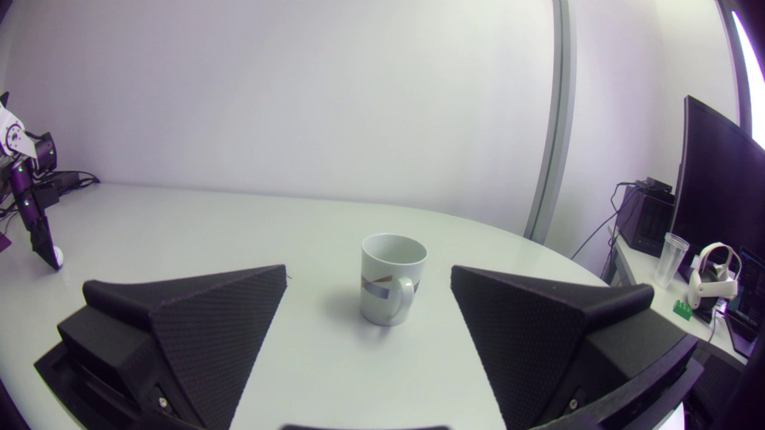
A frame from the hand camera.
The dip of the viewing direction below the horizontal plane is 20°.
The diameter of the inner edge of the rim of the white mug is 7.5 cm.
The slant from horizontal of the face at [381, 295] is 86°.
